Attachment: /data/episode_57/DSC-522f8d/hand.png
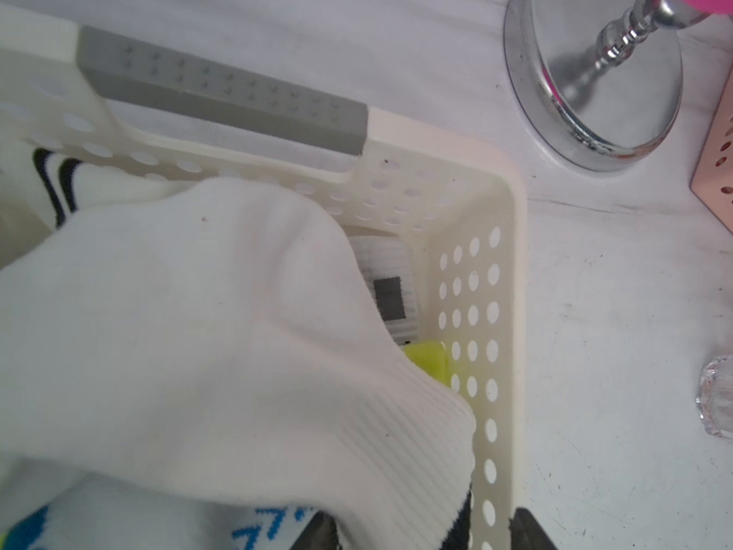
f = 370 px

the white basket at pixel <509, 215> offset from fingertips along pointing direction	8.2 centimeters
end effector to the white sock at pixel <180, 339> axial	2.2 centimeters
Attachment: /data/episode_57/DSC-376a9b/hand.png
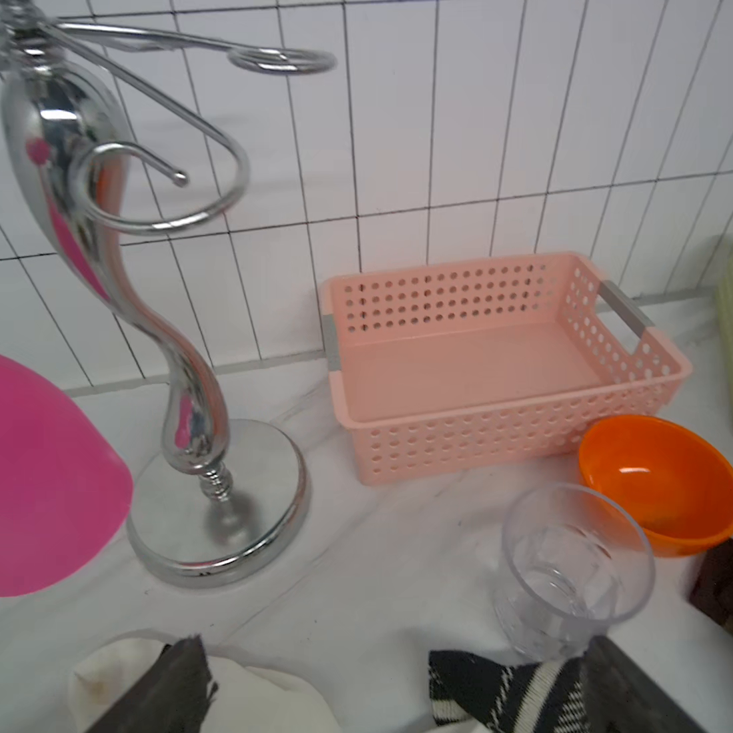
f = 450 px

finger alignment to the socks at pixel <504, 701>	right by 7.1 centimeters; down by 16.4 centimeters
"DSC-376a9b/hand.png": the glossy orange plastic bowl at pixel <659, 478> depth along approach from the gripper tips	23.6 centimeters
